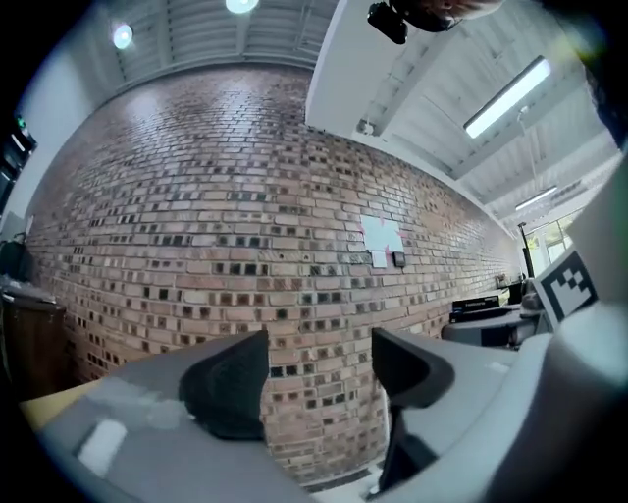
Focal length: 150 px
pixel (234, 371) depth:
0.051 m
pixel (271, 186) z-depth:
0.729 m
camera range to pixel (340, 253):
0.726 m
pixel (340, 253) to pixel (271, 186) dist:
0.510 m
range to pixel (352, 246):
0.760 m
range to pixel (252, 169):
0.726 m
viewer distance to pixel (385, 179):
1.019 m
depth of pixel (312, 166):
0.845 m
